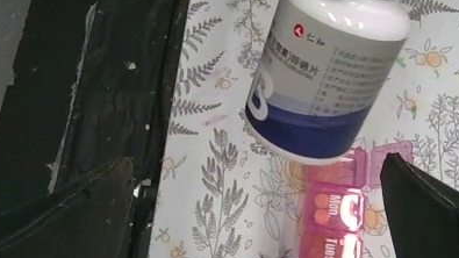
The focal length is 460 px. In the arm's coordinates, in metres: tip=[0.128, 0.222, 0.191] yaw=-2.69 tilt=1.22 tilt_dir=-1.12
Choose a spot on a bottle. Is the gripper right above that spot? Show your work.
Bottle: pixel (332, 48)
Where the gripper would land: (265, 226)
Error right in the image ≈ 0.025 m
Error up in the image ≈ 0.040 m
Image right, in the arm's axes = (cos(yaw), sin(yaw)) = (cos(-2.69), sin(-2.69)) = (-0.900, -0.436)
Image up, in the arm's axes = (-sin(yaw), cos(yaw)) = (0.436, -0.900)
Move = error right × image right + error up × image up = 0.025 × (-0.900, -0.436) + 0.040 × (0.436, -0.900) = (-0.005, -0.047) m
Goal = tip + move = (0.128, 0.222) + (-0.005, -0.047) = (0.123, 0.175) m
Distance to move = √((-0.005)² + (-0.047)²) = 0.047 m
Lined up (within 0.02 m)? 0.047 ≥ 0.02, so no
